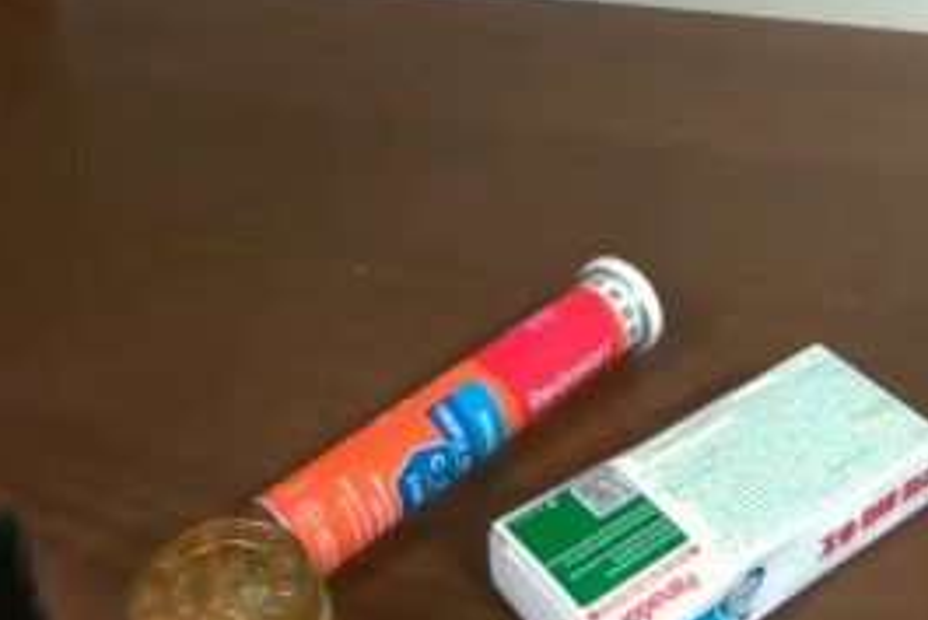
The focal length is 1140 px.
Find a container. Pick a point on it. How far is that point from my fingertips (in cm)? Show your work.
Where the fingertips would meet: pixel (590, 566), depth ≈ 9.5 cm
Container: pixel (393, 464), depth ≈ 30.9 cm
Forward = object depth − fingertip depth = 30.9 − 9.5 = 21.4 cm
Right of the fingertips ≈ -5.6 cm
Down from the fingertips ≈ 4.8 cm
Straight-line distance = √(forward² + right² + down²) = √(21.4² + (-5.6)² + 4.8²) = 22.6 cm
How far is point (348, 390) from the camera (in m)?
0.372
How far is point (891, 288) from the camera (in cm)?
41.6
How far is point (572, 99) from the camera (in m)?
0.550
